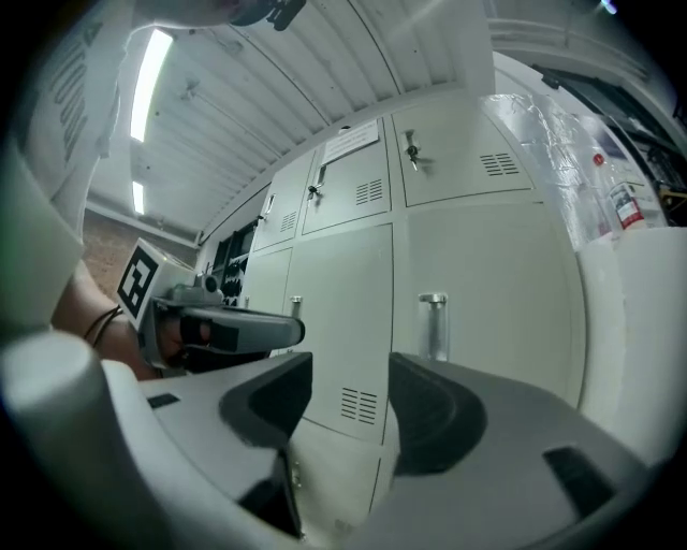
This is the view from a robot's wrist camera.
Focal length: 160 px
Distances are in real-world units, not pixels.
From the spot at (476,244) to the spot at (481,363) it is 18.1 centimetres.
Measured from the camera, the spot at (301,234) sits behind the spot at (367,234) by 11.9 centimetres.
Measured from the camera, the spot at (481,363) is 17.5 centimetres away.
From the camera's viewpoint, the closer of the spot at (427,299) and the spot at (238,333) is the spot at (238,333).
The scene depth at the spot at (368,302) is 29.1 centimetres.
